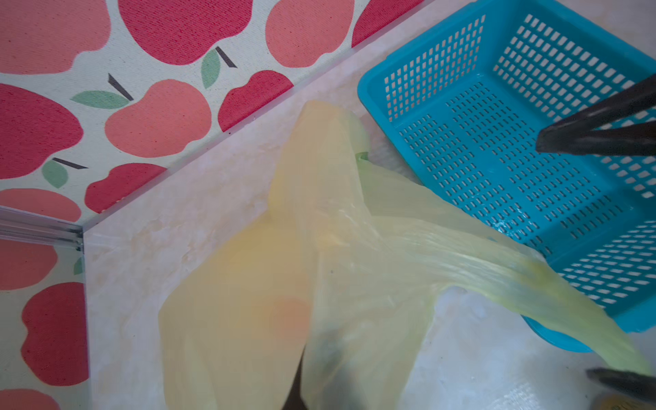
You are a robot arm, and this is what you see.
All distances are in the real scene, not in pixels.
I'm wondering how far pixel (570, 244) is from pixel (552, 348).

Roughly 12.1 cm in a straight line.

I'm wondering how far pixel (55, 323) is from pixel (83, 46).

Roughly 46.5 cm in a straight line.

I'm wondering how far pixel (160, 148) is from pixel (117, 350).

Roughly 35.3 cm in a straight line.

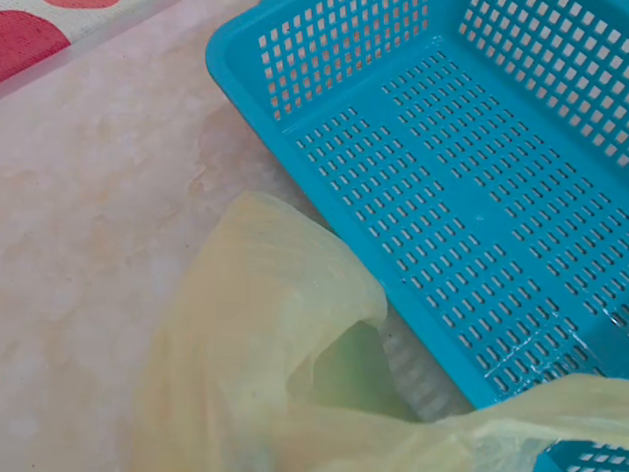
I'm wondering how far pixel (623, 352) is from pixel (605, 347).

Roughly 1.0 cm in a straight line.

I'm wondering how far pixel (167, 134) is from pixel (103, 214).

Roughly 8.4 cm in a straight line.

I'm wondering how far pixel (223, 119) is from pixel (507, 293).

Roughly 25.0 cm in a straight line.

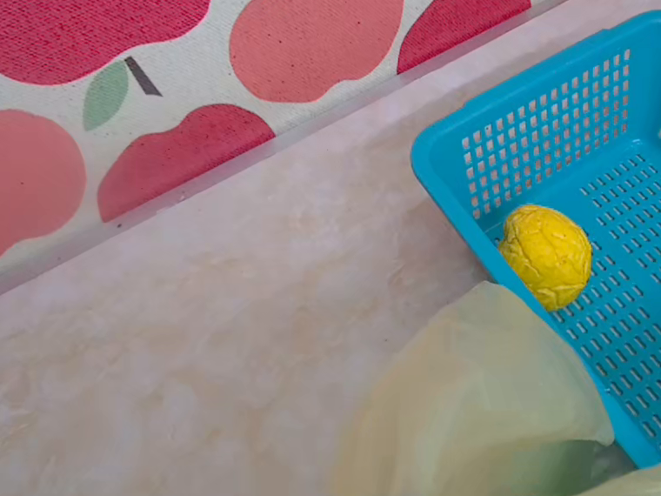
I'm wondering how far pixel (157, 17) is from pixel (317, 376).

Roughly 30.3 cm in a straight line.

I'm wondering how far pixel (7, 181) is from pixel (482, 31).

Roughly 50.2 cm in a straight line.

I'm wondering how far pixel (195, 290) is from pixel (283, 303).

Roughly 8.0 cm in a straight line.

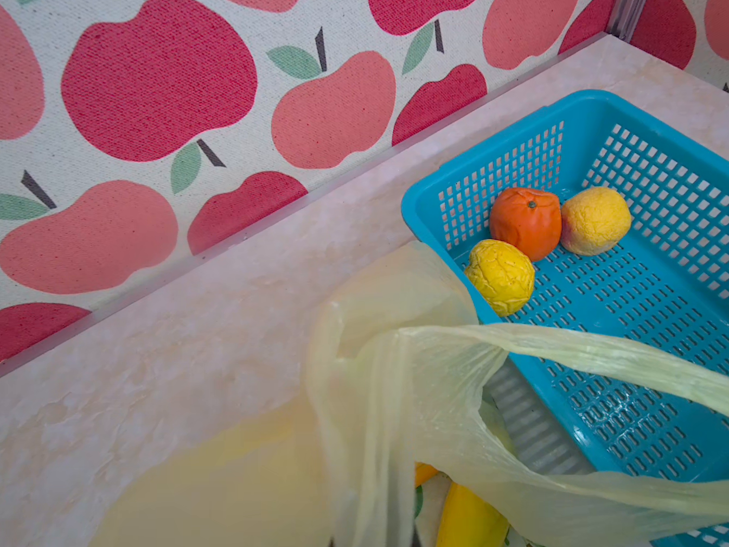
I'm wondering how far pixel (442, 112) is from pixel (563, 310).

Roughly 35.6 cm in a straight line.

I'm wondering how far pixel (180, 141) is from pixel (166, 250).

Roughly 15.4 cm in a straight line.

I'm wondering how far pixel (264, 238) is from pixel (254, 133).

Roughly 12.7 cm in a straight line.

